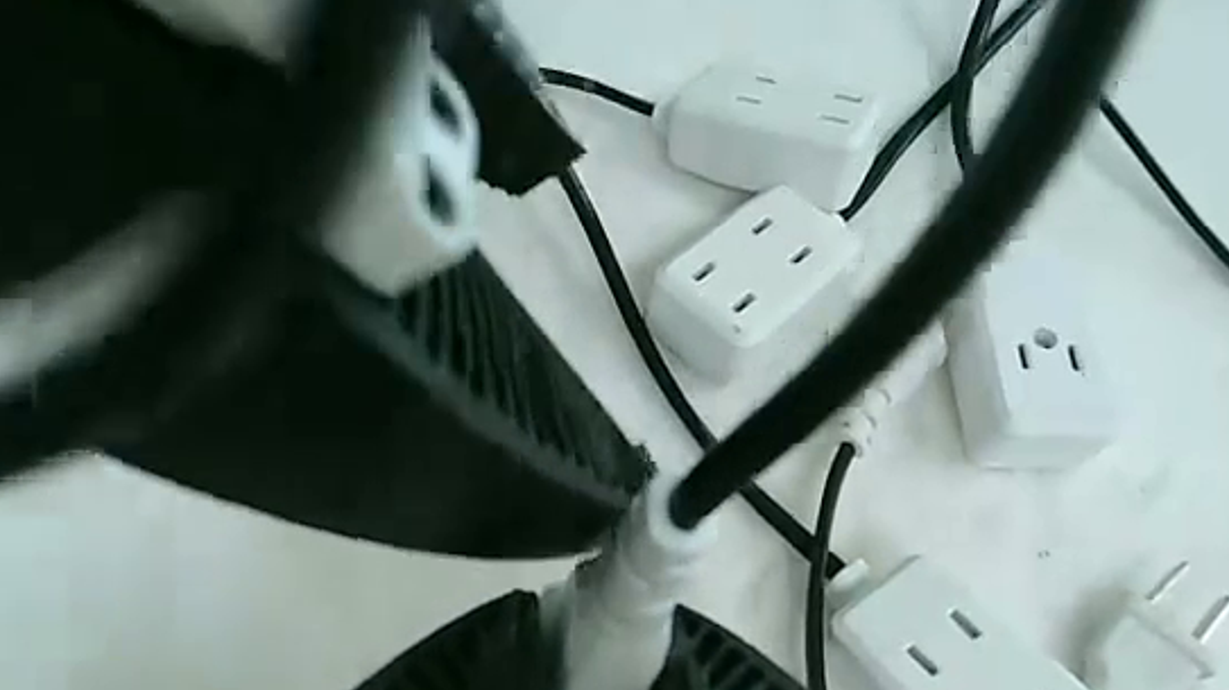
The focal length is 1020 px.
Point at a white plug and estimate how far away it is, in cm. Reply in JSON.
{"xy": [754, 130], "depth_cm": 24.4}
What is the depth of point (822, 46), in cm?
28.8
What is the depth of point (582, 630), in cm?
10.7
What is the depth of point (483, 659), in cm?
11.3
